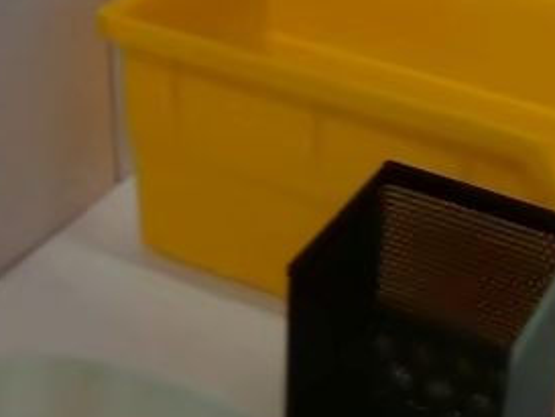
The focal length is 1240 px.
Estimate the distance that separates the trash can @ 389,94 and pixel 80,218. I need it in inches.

7.7 inches

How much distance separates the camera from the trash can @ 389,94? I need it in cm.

43.3 centimetres

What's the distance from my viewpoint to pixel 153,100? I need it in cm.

49.2 centimetres

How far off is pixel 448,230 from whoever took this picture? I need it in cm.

41.5 centimetres

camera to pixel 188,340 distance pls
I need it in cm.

50.5 centimetres

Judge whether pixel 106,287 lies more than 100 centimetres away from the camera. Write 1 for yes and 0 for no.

0

